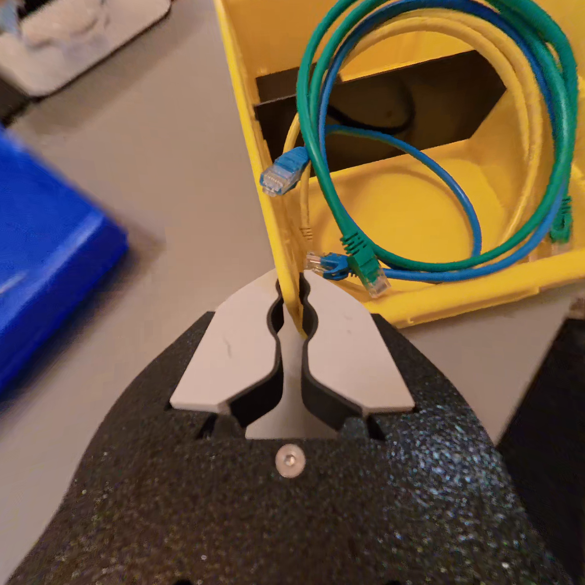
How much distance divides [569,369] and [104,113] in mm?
527

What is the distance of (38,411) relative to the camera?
194 mm

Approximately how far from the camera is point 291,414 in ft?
0.590

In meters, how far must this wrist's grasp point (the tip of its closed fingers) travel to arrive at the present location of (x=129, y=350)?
0.159

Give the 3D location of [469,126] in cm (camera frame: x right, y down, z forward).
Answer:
(15.5, -14.5, 21.4)

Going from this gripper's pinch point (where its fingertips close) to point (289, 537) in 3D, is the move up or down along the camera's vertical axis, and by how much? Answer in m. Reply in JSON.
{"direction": "down", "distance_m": 0.050}

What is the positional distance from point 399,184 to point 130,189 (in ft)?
0.879

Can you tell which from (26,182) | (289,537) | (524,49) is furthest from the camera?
(26,182)

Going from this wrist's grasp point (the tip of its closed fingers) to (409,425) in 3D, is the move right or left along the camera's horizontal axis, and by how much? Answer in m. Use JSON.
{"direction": "right", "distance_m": 0.028}

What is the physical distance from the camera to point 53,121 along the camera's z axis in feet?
0.963

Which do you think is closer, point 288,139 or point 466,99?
point 288,139

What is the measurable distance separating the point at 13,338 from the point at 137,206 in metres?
0.146

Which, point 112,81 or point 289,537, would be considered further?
point 112,81

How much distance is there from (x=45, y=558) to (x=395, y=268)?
0.158 meters

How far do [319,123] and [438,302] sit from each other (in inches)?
4.78

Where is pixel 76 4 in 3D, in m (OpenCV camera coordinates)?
(-0.306, -0.409, 0.349)

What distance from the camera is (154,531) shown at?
0.040 metres

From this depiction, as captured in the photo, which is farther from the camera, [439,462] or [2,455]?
[2,455]

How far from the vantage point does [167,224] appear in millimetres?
238

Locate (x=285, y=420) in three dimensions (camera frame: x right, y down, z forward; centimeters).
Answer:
(-0.5, 9.3, 17.9)

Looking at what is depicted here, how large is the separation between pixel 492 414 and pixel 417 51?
331 mm

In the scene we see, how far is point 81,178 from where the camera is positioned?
264 millimetres

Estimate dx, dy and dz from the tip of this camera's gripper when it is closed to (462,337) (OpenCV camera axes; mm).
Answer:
(129, 45, 43)

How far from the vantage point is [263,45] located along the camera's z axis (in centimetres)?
22.9

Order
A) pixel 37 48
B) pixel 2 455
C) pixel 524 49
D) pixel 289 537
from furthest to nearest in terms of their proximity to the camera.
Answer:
pixel 37 48
pixel 2 455
pixel 524 49
pixel 289 537

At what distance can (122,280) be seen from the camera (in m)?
0.223

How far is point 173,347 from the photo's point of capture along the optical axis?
0.079m
